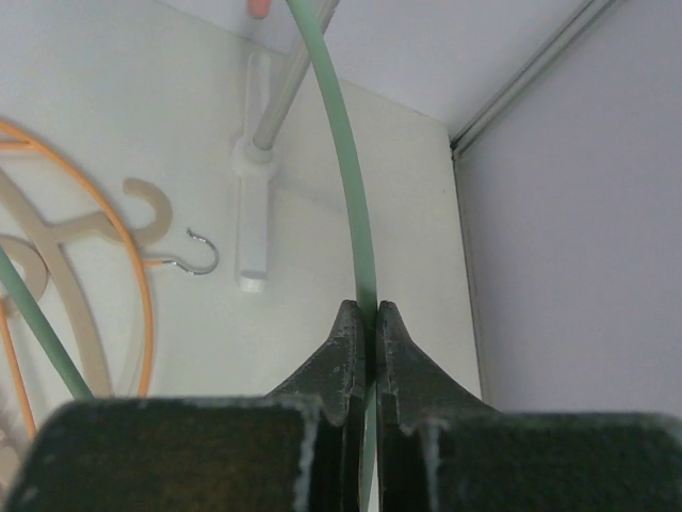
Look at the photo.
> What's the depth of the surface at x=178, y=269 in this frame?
49.8 centimetres
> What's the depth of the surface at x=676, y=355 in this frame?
42.6 centimetres
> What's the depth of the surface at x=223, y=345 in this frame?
48.1 centimetres
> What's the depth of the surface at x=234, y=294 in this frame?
51.1 centimetres
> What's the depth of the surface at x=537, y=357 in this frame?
58.0 centimetres
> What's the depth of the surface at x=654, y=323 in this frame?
45.2 centimetres
